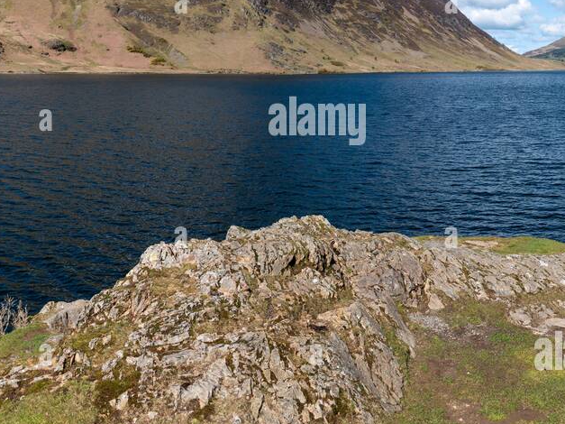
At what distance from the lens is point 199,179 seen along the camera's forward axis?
230 ft

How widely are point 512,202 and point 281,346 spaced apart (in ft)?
150

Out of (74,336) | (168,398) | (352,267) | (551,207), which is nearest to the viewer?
(168,398)

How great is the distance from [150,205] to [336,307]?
122 ft

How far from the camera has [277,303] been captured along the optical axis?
25.4m

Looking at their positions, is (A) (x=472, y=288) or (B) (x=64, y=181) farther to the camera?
(B) (x=64, y=181)

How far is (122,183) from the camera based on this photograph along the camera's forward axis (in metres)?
67.9

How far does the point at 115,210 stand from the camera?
5841 cm

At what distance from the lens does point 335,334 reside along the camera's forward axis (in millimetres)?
24034

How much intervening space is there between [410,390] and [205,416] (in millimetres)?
8093

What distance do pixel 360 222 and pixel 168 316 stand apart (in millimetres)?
33305

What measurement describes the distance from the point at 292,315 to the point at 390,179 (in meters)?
47.2

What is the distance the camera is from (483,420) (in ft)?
71.0

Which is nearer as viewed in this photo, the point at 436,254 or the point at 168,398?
the point at 168,398

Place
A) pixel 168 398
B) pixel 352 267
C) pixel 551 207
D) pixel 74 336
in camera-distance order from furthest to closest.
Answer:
pixel 551 207, pixel 352 267, pixel 74 336, pixel 168 398

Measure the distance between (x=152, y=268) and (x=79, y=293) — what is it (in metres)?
16.3

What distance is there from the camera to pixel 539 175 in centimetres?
7240

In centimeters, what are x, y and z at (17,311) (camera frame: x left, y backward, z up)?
(1583, -3790, -588)

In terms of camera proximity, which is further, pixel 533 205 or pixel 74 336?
pixel 533 205

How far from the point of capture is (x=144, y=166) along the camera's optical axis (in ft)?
250

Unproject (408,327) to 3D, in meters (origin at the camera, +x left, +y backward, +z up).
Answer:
(-5.80, -27.80, -5.21)

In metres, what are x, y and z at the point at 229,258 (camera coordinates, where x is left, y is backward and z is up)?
(2.27, -26.71, -1.98)

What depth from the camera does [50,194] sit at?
207 ft
